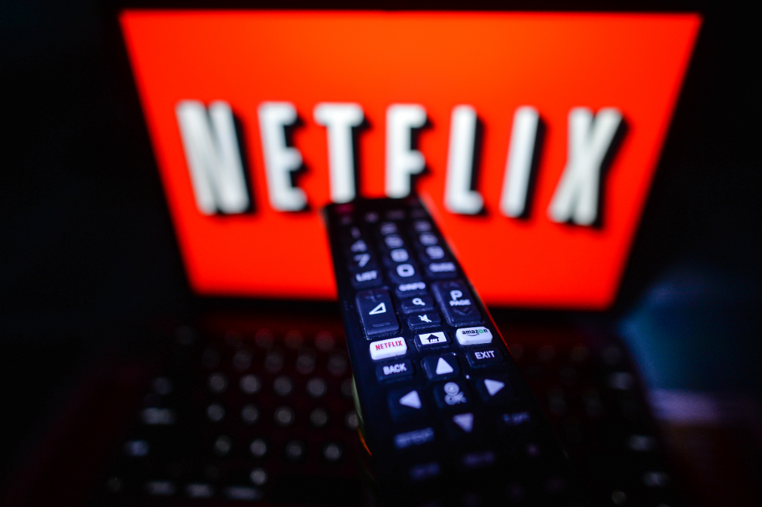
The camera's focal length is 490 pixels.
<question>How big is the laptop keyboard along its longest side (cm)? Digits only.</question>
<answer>26.6</answer>
